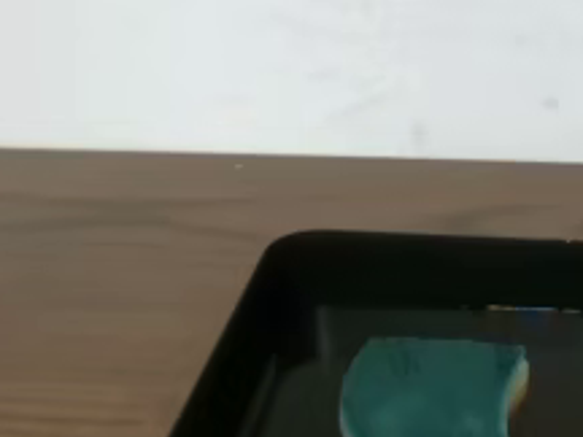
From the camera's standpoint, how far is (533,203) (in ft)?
1.790

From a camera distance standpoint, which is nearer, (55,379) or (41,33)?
(55,379)

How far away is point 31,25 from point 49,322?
25.8 cm

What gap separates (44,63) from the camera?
2.144 feet

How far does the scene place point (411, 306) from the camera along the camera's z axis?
17.37 inches

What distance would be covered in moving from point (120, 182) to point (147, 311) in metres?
0.176

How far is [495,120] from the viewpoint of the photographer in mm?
589

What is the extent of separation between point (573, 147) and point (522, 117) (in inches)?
1.64

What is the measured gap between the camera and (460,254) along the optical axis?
0.423 meters

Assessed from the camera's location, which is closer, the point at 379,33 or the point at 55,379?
the point at 55,379

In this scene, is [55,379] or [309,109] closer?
[55,379]

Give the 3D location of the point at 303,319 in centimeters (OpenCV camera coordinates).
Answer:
(0.7, 5.1, 44.4)

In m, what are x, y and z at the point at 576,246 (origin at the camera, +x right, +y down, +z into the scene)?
(0.136, 0.013, 0.405)

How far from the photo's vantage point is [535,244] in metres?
0.410

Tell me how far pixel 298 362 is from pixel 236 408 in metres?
0.053

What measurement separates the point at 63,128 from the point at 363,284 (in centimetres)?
31.9

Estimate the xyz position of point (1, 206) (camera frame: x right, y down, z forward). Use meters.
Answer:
(-0.181, -0.006, 0.601)

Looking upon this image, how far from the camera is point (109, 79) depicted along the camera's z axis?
647 millimetres

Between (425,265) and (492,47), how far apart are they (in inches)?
7.97

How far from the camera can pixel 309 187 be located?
59.2 centimetres

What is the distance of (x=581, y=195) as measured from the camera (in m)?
0.548
